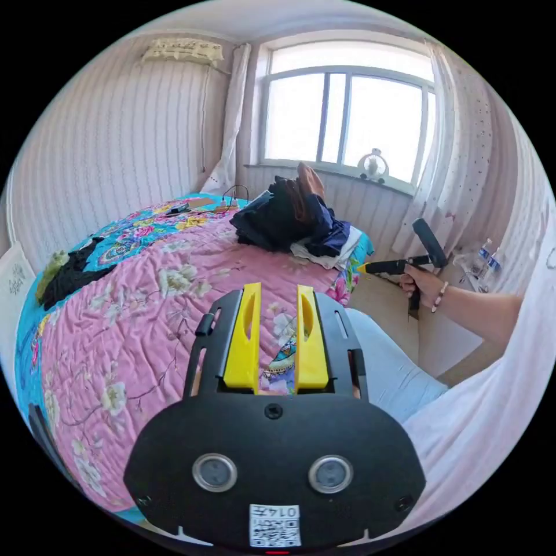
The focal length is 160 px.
What depth would a depth sensor at the camera report for point column 345, row 143? Answer: about 1.30 m
Looking at this photo, is point column 385, row 209 or point column 152, row 341 farther from where the picture was taken? Answer: point column 385, row 209
Depth of point column 280, row 379 from the viewer? Answer: about 0.37 m
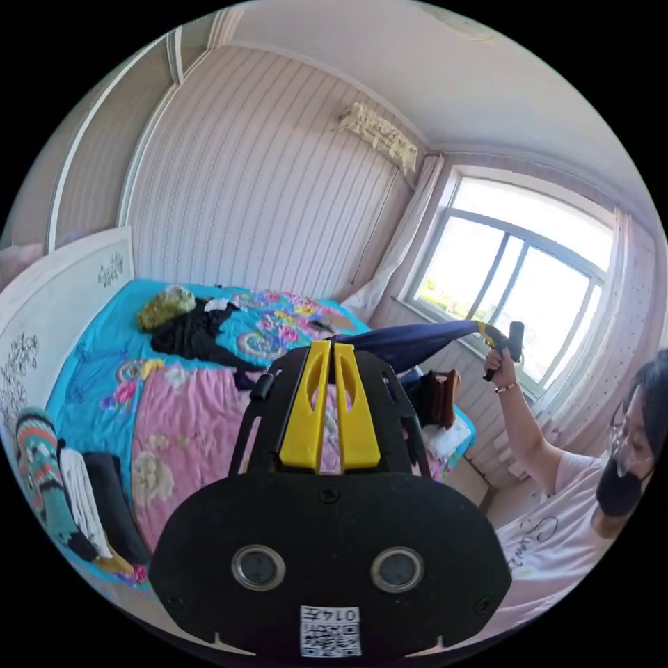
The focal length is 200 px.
What depth would a depth sensor at the camera report for point column 205, row 293? Answer: about 1.55 m
Looking at this photo, is point column 345, row 173 or point column 436, row 273 farther from where the picture was taken? Answer: point column 436, row 273
Depth of point column 364, row 458 from the viewer? Answer: about 0.06 m
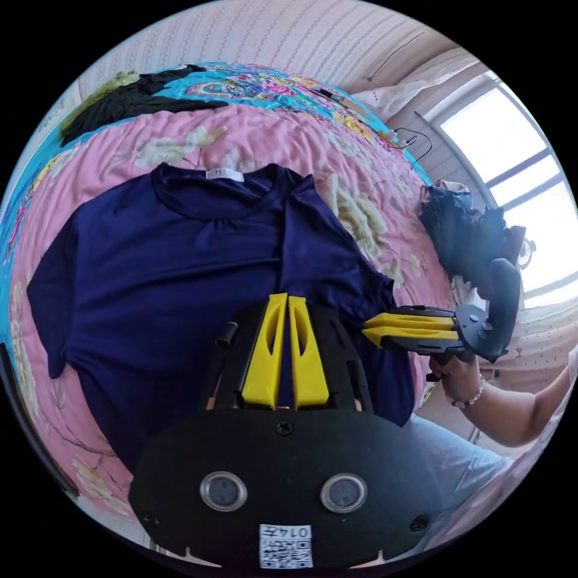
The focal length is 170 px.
What depth would a depth sensor at the camera report for point column 162, row 348? Answer: about 0.14 m
Looking at this photo, is point column 327, row 231 or point column 176, row 224 farther from where the picture was taken? Answer: point column 327, row 231
Depth of point column 323, row 427 from the viewer? Answer: about 0.05 m
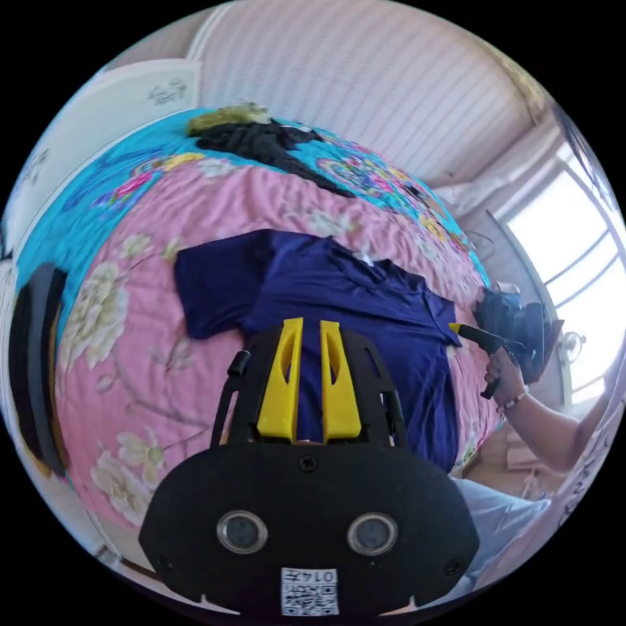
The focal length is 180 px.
What depth would a depth sensor at the camera report for point column 317, row 453? Answer: about 0.05 m
Looking at this photo, is point column 431, row 231 or point column 178, row 364 farther from where the picture was taken? Answer: point column 431, row 231
Depth of point column 300, row 451 from the viewer? Answer: about 0.05 m
